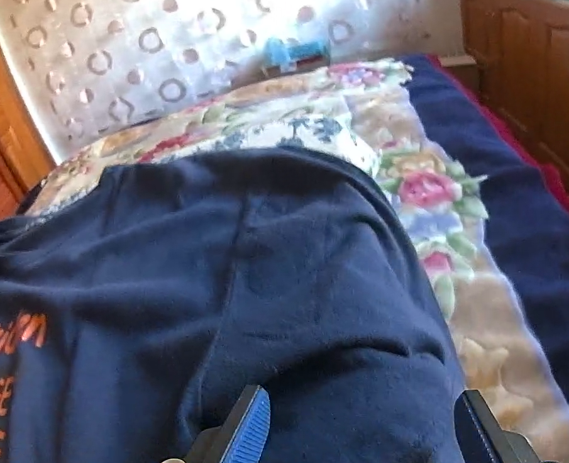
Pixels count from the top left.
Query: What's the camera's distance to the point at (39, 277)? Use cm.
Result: Its depth is about 26.1 centimeters.
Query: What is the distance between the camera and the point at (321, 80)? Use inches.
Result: Looks like 47.4 inches.
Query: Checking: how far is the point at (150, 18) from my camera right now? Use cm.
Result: Somewhere near 170.3 centimeters.
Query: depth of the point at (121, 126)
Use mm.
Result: The depth is 2059 millimeters.
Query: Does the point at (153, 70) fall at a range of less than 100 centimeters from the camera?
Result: No.
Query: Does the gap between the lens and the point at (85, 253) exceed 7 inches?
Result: Yes.
